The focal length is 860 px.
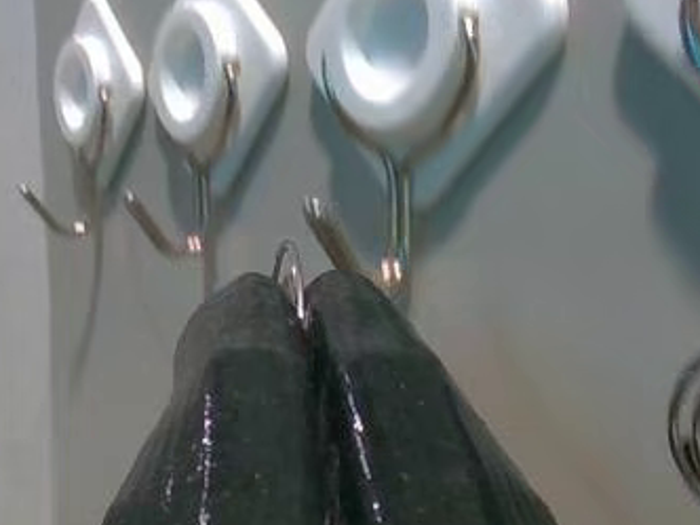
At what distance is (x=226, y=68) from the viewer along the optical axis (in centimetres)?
16.6

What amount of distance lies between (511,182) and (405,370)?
0.183ft

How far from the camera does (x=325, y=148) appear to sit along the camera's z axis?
6.02 inches

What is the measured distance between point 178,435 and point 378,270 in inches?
3.10

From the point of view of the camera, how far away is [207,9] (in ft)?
0.554

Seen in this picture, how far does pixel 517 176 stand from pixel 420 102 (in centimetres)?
1.8

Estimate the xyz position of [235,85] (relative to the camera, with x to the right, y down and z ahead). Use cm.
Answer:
(-2.3, -3.5, 16.7)

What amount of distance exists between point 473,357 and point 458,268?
1.3cm

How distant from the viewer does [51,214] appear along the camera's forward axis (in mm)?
259

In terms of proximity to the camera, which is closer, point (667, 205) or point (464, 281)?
point (667, 205)

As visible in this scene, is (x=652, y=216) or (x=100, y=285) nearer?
(x=652, y=216)

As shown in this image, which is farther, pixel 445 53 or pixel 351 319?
pixel 445 53

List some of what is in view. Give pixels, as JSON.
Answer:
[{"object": "key ring", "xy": [287, 273]}]

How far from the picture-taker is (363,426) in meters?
0.069

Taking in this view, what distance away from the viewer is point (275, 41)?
0.161 meters

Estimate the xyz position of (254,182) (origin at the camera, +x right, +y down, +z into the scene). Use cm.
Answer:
(-2.0, -1.6, 17.1)

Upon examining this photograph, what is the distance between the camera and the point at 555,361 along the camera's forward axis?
11.9cm

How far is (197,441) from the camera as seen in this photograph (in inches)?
2.59
